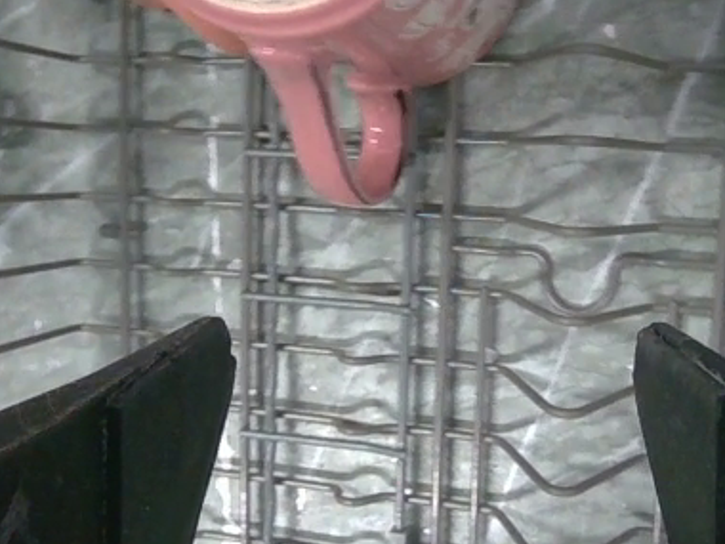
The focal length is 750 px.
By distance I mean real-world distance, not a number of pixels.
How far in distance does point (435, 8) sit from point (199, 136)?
15.7 cm

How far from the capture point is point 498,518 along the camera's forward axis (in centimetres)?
29.1

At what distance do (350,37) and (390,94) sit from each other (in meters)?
0.076

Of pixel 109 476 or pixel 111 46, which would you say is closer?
pixel 109 476

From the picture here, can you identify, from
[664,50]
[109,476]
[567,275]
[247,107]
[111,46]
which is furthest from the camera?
[111,46]

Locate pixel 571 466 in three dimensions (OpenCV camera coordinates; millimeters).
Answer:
(82, 76, 288)

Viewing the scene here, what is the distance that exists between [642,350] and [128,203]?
25.5 centimetres

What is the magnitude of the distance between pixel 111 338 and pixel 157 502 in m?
0.256

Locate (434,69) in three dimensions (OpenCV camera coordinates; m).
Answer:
(0.024, -0.067, 0.247)

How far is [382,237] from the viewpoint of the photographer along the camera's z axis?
302 mm

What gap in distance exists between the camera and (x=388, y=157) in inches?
10.58

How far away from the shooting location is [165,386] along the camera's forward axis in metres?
0.113

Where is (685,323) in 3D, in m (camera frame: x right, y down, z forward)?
(0.120, 0.019, 0.267)

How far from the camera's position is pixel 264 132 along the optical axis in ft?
1.015

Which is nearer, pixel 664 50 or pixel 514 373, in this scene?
pixel 664 50

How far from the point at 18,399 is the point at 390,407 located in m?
0.182

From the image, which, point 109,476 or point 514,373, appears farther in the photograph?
point 514,373

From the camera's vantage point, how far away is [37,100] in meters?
0.348

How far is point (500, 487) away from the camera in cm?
29.9

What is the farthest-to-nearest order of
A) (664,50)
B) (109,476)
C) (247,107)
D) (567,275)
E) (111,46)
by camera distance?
(111,46)
(247,107)
(567,275)
(664,50)
(109,476)

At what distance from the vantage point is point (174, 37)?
1.049 feet

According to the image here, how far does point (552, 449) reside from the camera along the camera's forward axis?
0.290 metres

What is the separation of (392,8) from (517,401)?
0.171 m
